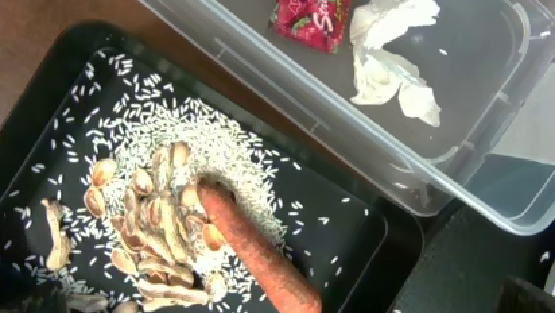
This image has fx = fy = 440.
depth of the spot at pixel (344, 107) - 220 millimetres
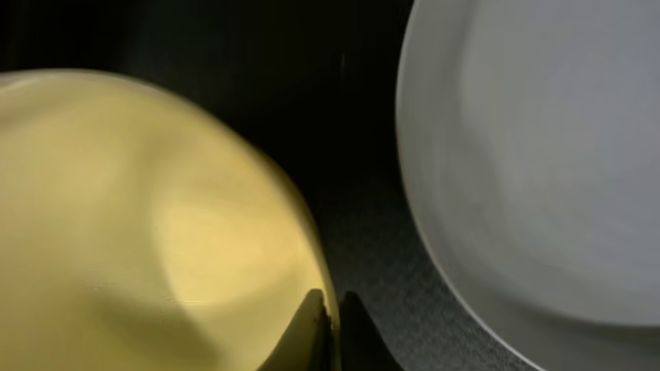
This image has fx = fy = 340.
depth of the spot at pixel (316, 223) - 128 millimetres
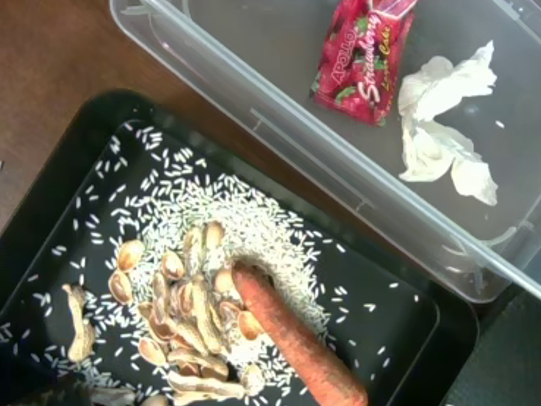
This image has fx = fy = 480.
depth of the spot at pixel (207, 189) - 311 millimetres
